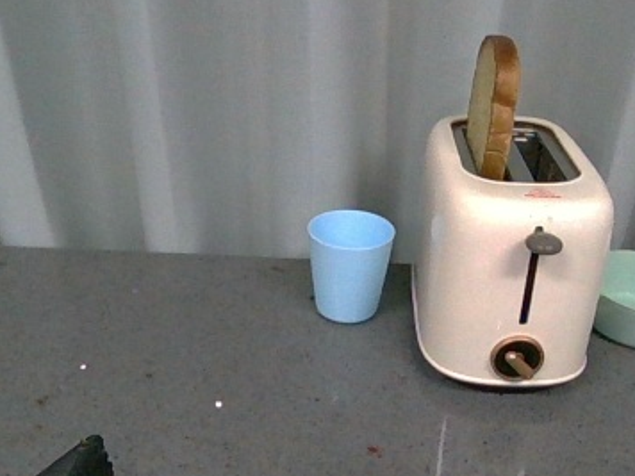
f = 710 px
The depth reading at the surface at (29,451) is 49 centimetres.
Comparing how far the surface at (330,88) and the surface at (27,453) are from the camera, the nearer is the surface at (27,453).
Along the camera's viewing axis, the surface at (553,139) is 63 centimetres out.
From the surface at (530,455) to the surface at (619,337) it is 19 centimetres.
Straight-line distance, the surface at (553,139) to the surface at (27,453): 49 centimetres.
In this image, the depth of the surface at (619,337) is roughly 63 centimetres.
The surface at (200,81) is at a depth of 71 centimetres.
